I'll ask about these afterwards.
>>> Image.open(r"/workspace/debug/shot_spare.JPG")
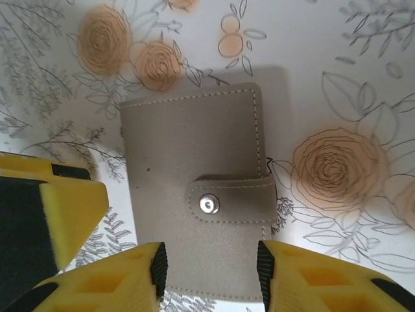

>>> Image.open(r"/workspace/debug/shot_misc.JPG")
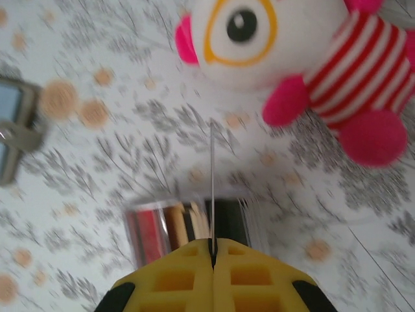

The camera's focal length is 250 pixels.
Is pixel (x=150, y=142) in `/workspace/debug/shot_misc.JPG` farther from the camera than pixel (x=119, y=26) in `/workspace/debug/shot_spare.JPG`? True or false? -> true
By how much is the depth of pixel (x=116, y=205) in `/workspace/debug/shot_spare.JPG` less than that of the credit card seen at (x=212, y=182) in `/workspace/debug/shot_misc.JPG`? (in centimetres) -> 6.8 cm
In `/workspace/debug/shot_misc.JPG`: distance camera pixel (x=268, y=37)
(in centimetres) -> 16.3 cm
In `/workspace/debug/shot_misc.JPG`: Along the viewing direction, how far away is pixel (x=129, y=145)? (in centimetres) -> 24.7 cm
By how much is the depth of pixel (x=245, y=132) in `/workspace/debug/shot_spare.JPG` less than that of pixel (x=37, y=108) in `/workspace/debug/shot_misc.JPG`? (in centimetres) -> 14.2 cm
